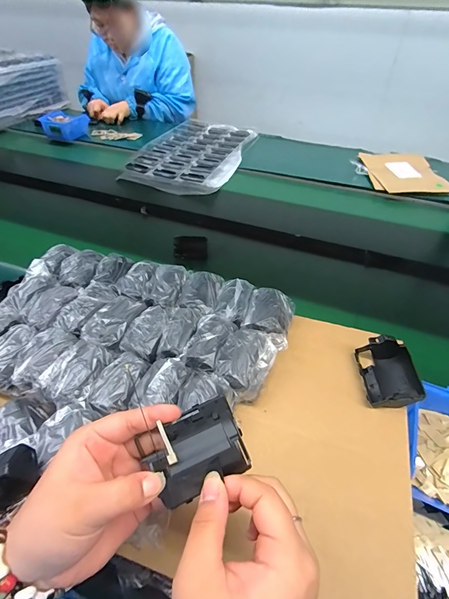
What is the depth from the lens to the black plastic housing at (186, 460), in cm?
22.2
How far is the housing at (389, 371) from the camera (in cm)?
36.4
